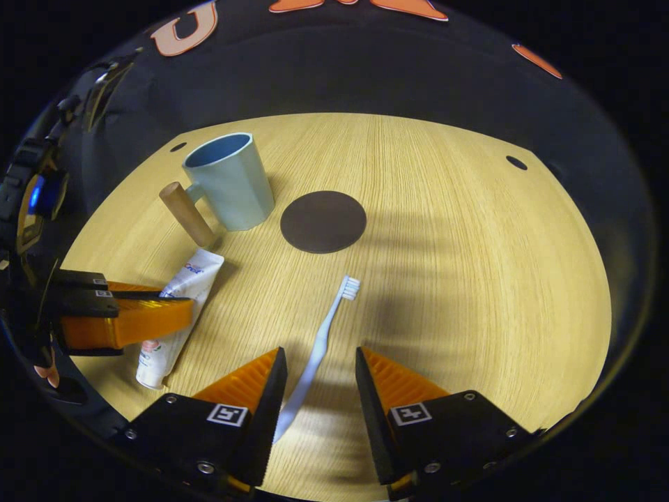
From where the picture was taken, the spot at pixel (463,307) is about 16.4 cm away.
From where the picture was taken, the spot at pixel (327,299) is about 17.5 cm away.
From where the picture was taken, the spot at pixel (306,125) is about 40.4 cm away.
